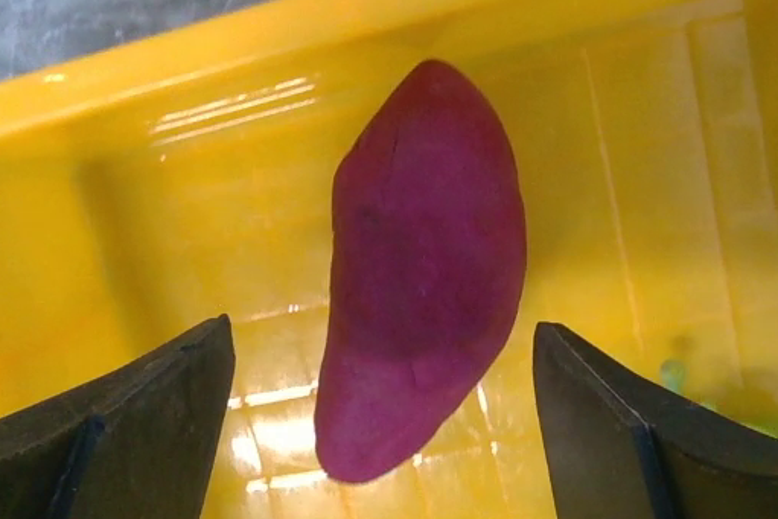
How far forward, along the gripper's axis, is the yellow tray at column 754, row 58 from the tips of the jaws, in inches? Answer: 2.8 inches.
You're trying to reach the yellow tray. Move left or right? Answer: Right.
